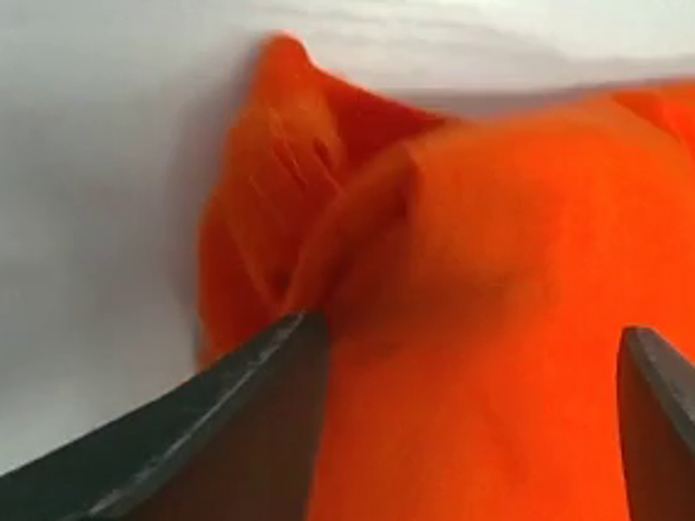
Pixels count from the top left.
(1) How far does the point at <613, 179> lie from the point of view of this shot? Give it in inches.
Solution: 6.8
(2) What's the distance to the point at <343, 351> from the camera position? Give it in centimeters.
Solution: 16.6
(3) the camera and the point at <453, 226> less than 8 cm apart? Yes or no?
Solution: no
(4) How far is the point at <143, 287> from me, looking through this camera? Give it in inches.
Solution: 6.9
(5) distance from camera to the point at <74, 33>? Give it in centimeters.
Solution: 15.9
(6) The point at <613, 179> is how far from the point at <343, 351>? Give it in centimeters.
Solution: 5.9
